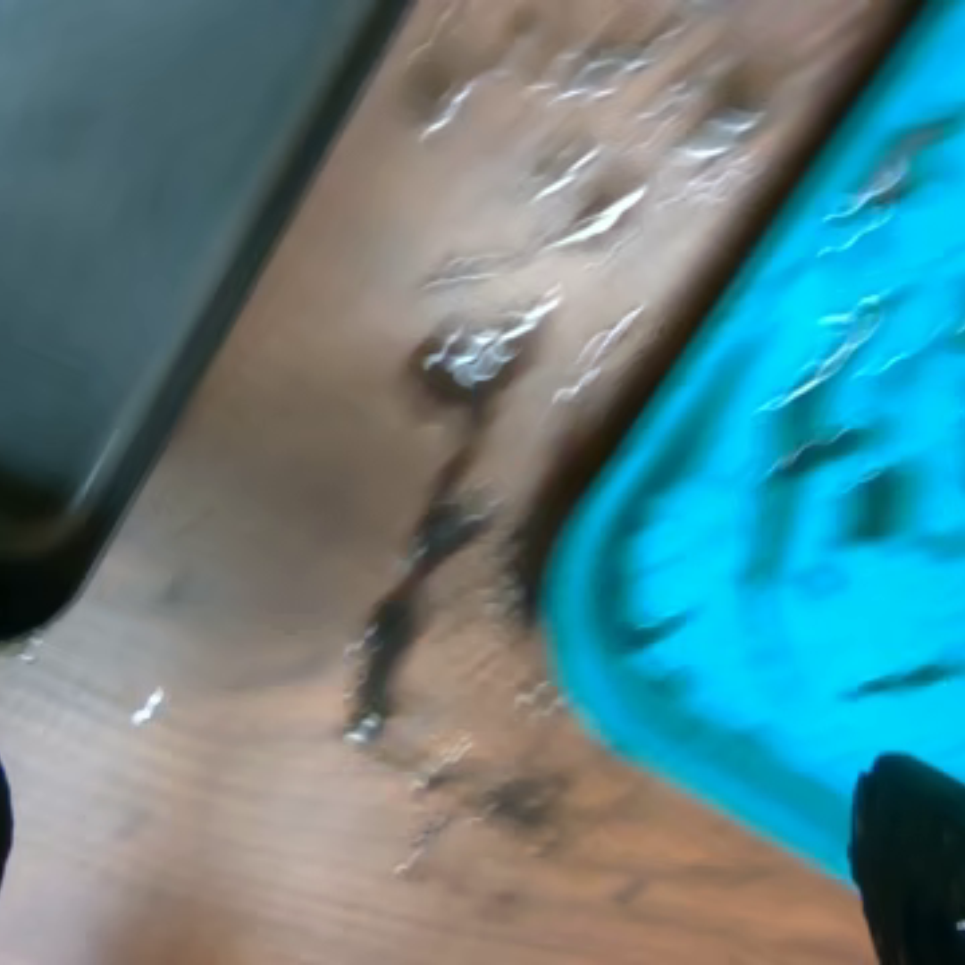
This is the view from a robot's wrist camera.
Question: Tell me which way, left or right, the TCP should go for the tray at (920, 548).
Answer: right

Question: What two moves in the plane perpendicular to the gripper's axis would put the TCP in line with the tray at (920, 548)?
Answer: right by 4.8 in, down by 1.5 in

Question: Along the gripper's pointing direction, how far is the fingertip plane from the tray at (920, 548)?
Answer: ~4.6 in

